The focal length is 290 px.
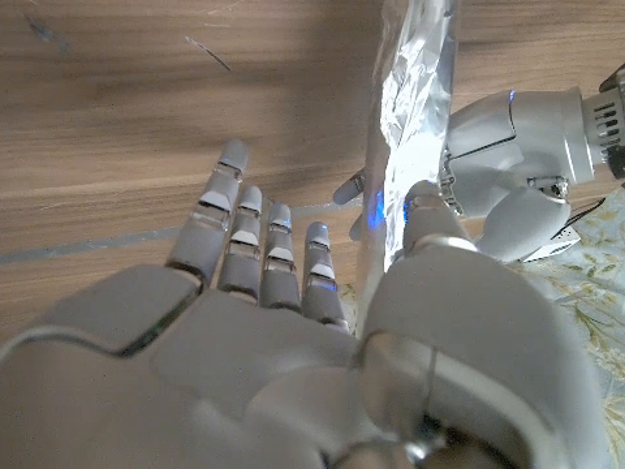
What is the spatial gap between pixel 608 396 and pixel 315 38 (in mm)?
692

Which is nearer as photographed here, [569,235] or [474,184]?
[474,184]

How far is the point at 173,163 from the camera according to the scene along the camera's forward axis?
11.76 inches

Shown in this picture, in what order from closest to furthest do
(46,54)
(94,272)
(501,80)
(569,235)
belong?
(46,54)
(501,80)
(94,272)
(569,235)

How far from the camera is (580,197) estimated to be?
653mm

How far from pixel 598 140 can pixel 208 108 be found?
29.5 centimetres

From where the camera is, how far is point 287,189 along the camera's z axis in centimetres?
37.3

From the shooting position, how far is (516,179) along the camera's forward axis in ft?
0.756

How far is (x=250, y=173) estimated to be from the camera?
1.107 ft

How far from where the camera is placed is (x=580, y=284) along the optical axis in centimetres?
69.7

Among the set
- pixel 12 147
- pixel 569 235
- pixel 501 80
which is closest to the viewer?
pixel 12 147

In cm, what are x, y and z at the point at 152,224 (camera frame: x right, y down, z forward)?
(-19.5, -1.1, 35.3)

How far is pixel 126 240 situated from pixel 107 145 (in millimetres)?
132

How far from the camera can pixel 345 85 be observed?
11.37 inches

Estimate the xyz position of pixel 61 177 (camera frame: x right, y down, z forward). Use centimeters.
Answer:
(-23.9, -5.0, 27.6)

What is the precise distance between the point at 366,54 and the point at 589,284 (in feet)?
2.617

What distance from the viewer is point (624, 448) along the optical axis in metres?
0.445

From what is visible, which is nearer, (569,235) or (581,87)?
(581,87)

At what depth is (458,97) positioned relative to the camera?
0.341 m

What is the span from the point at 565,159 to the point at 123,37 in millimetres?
322

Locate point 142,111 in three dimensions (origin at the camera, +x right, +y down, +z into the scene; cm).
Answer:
(-14.7, -9.8, 25.2)

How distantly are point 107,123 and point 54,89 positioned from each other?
3.8 centimetres

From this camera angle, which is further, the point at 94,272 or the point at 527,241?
the point at 94,272
